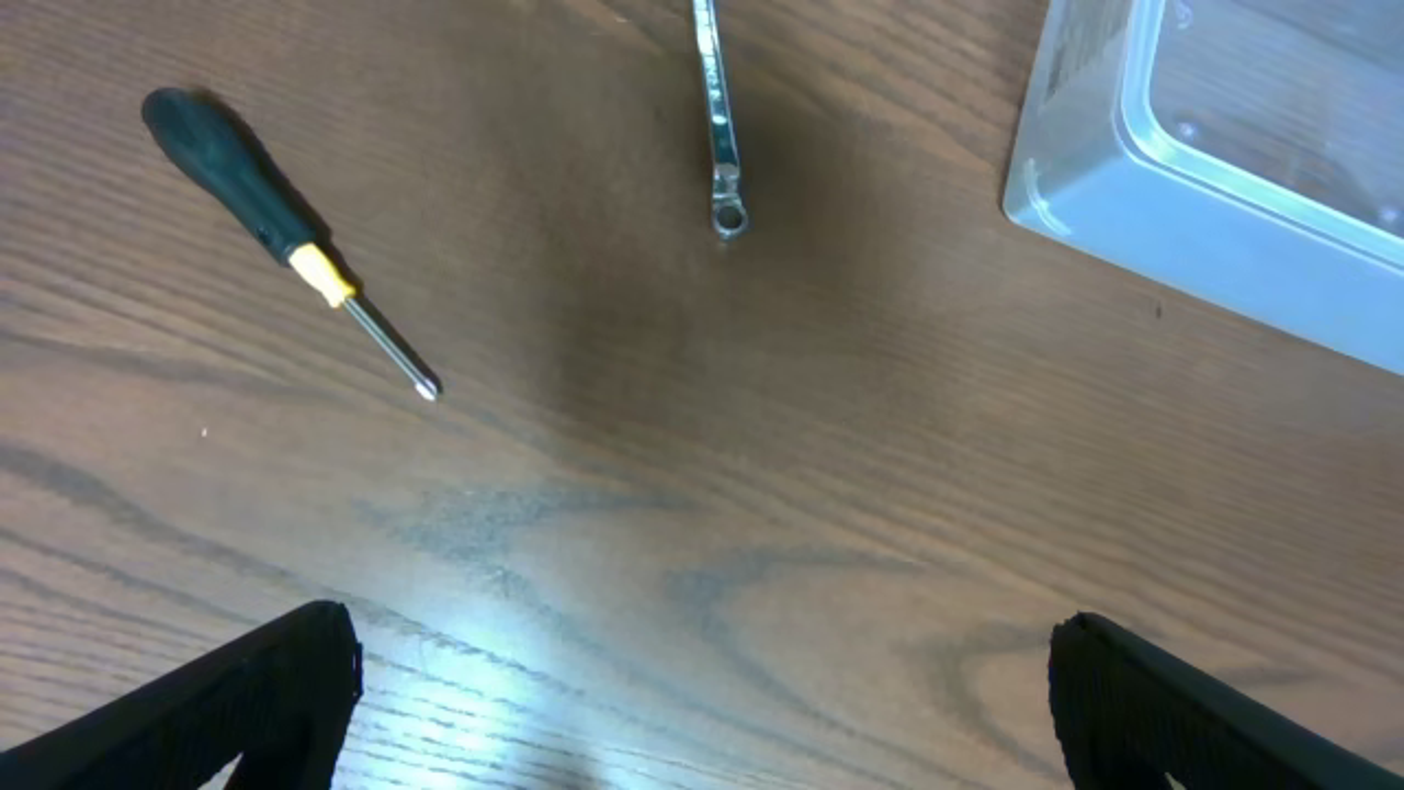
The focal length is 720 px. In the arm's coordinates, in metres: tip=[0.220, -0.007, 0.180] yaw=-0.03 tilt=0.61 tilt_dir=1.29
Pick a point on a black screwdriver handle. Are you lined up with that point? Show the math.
Black screwdriver handle: pixel (216, 156)
Going straight down, the gripper lands at: (617, 542)
Error right in the picture: about -0.152 m
Error up in the picture: about 0.139 m
Picture right, in the arm's axes = (cos(yaw), sin(yaw)) = (cos(-0.03), sin(-0.03)) = (1.000, -0.030)
Picture up, in the arm's axes = (-sin(yaw), cos(yaw)) = (0.030, 1.000)
Move = error right * picture right + error up * picture up = -0.152 * (1.000, -0.030) + 0.139 * (0.030, 1.000) = (-0.148, 0.144) m
New position = tip + move = (0.220, -0.007) + (-0.148, 0.144) = (0.072, 0.137) m
Length of the move = sqrt((-0.148)^2 + 0.144^2) = 0.206 m
Lined up (within 0.02 m)? 0.206 >= 0.02, so no
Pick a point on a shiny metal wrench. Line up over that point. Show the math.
Shiny metal wrench: pixel (729, 209)
Going straight down, the gripper lands at: (617, 542)
Error right in the picture: about 0.042 m
Error up in the picture: about 0.138 m
Picture right, in the arm's axes = (cos(yaw), sin(yaw)) = (cos(-0.03), sin(-0.03)) = (1.000, -0.030)
Picture up, in the arm's axes = (-sin(yaw), cos(yaw)) = (0.030, 1.000)
Move = error right * picture right + error up * picture up = 0.042 * (1.000, -0.030) + 0.138 * (0.030, 1.000) = (0.046, 0.137) m
New position = tip + move = (0.220, -0.007) + (0.046, 0.137) = (0.266, 0.130) m
Length of the move = sqrt(0.046^2 + 0.137^2) = 0.145 m
Already lined up (within 0.02 m)? 0.145 >= 0.02, so no
